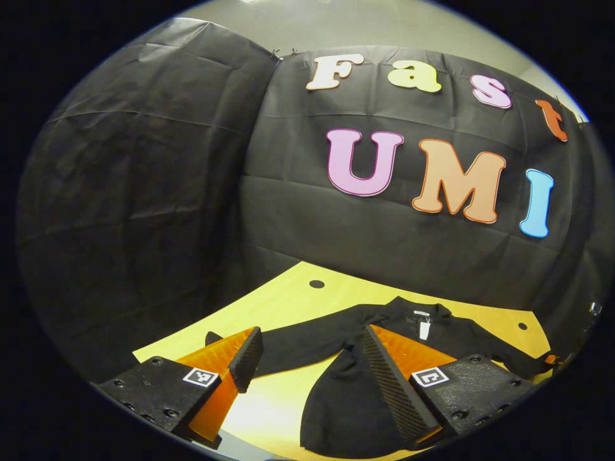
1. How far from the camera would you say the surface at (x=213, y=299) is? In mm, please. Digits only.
859
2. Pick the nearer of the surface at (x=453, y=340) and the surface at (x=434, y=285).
surface at (x=453, y=340)
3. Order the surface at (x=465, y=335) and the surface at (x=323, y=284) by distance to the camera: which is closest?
surface at (x=465, y=335)
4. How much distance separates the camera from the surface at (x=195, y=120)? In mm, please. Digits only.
599
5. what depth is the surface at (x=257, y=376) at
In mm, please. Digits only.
269
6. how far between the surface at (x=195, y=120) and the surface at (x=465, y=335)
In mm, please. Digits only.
1211
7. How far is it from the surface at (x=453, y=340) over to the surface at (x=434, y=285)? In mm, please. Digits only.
334
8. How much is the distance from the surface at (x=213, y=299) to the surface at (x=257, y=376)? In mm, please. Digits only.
698
